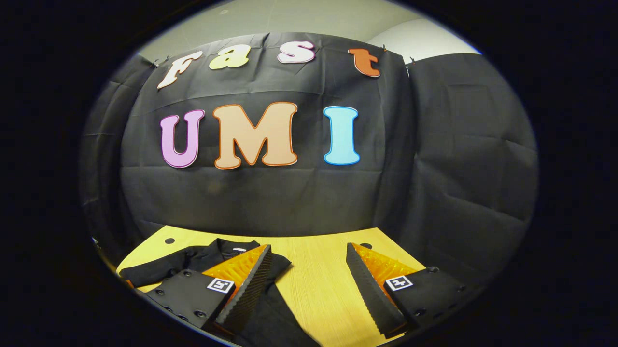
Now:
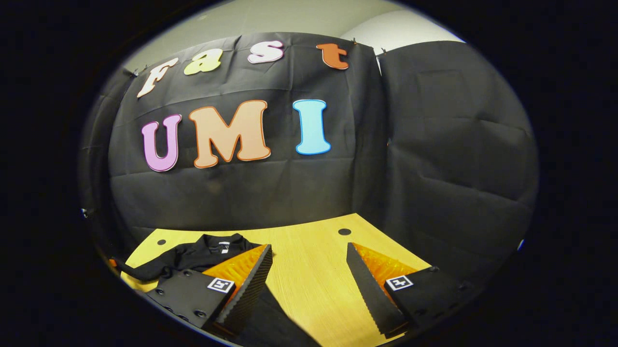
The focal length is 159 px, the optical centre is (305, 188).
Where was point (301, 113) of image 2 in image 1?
[332, 120]
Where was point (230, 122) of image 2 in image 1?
[257, 123]
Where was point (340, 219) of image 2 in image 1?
[361, 232]
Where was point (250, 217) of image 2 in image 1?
[269, 224]
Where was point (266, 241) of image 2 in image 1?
[283, 249]
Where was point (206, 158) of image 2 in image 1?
[228, 159]
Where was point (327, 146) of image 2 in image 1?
[356, 157]
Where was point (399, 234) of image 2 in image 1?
[414, 251]
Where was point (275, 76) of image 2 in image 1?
[307, 79]
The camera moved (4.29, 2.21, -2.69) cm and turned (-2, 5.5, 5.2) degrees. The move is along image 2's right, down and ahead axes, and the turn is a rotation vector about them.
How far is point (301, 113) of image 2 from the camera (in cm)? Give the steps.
In image 1: (332, 120)
Lens distortion: too large to triangulate
Depth ≈ 63.5 cm
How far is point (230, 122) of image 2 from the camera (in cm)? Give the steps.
In image 1: (257, 123)
Lens distortion: too large to triangulate
Depth ≈ 56.2 cm
